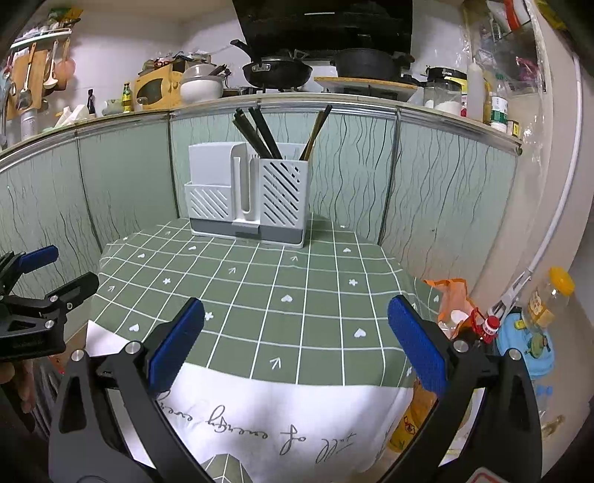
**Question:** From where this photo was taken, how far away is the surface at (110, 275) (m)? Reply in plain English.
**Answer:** 0.308 meters from the camera.

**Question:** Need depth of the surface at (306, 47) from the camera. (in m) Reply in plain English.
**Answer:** I'd estimate 0.916 meters.

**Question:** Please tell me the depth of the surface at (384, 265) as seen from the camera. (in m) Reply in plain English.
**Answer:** It's roughly 0.388 meters from the lens.

